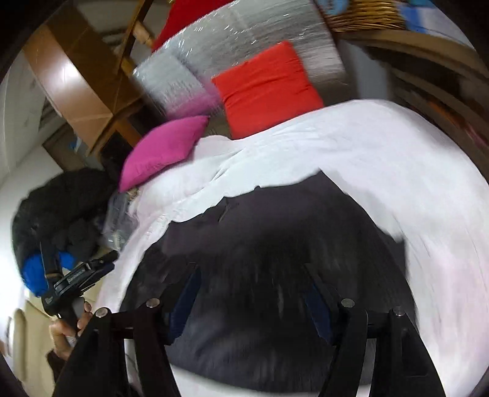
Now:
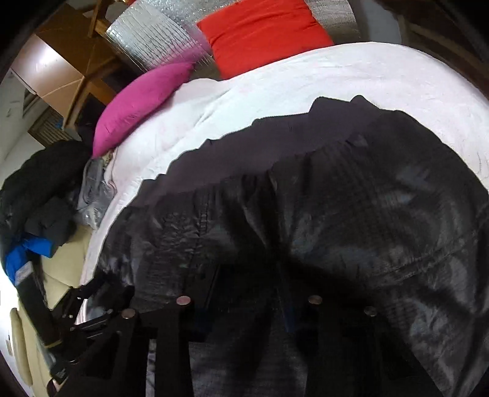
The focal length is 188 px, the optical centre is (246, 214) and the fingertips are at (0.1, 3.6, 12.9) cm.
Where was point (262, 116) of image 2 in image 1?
[262, 184]
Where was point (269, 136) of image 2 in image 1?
[266, 200]
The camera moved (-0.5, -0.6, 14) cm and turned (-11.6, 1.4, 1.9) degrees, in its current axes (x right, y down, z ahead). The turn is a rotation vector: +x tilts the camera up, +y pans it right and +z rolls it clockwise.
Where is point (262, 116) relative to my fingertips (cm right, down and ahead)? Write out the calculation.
Same point in image 1: (262, 184)
Lens distortion: too large to triangulate
Estimated depth ~ 27.5 cm
Right of the camera ~ 2.5 cm
Down from the camera ~ -15.9 cm
From the fingertips = (right, down, depth) - fingertips = (2.5, -15.9, 27.5) - (0.1, 3.6, 12.9) = (2.4, -19.5, 14.6) cm
Between the fingers? no
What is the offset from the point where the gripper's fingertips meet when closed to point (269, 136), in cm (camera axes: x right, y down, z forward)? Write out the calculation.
Same point in image 1: (266, 200)
Lens distortion: too large to triangulate
Estimated depth ~ 19.2 cm
Right of the camera ~ 2.4 cm
Down from the camera ~ -8.5 cm
From the fingertips = (right, down, depth) - fingertips = (2.4, -8.5, 19.2) - (0.1, 3.6, 12.9) = (2.3, -12.1, 6.3) cm
Between the fingers? no
